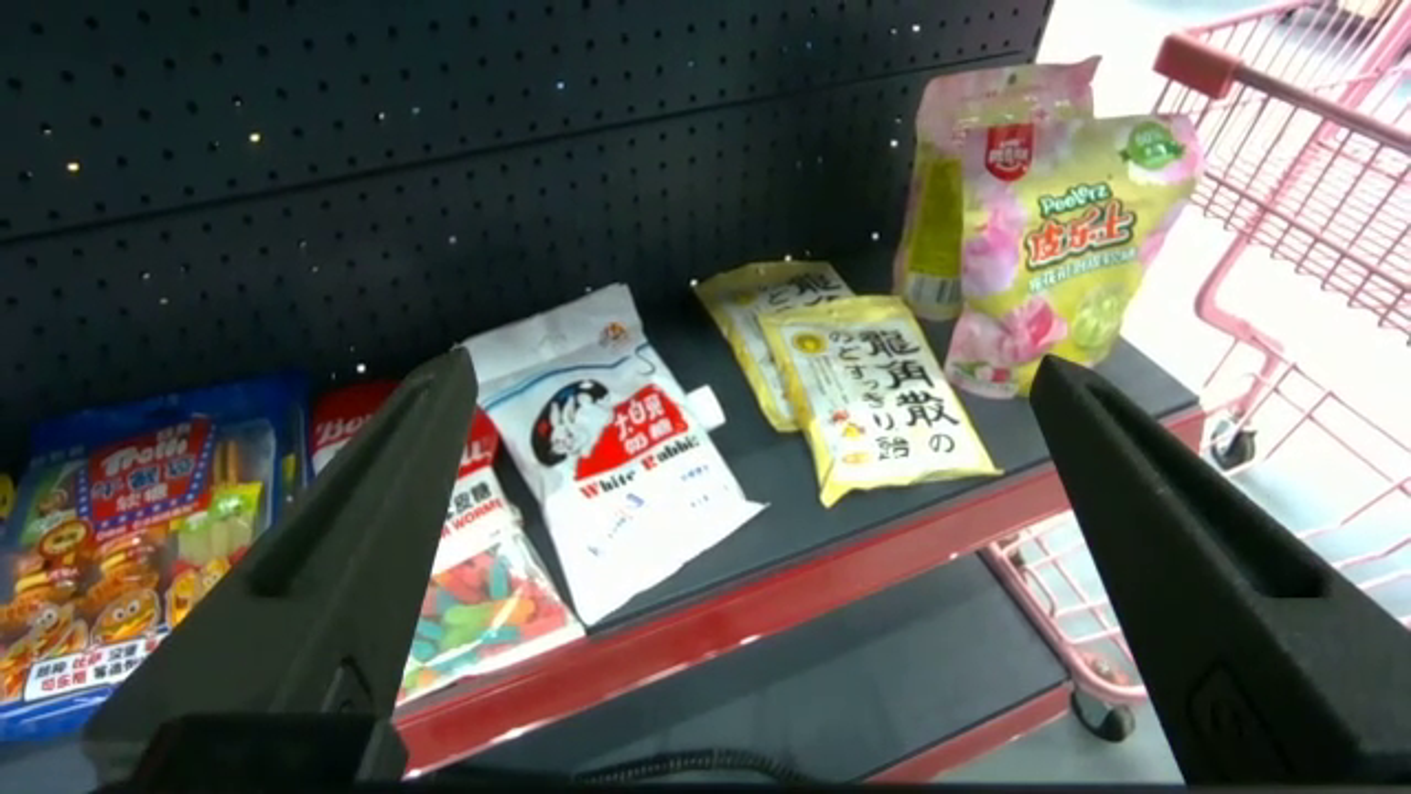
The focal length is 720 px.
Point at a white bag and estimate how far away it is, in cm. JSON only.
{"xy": [625, 470], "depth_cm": 48.1}
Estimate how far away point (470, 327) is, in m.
0.605
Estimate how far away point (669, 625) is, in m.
0.457
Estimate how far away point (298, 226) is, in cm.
50.0
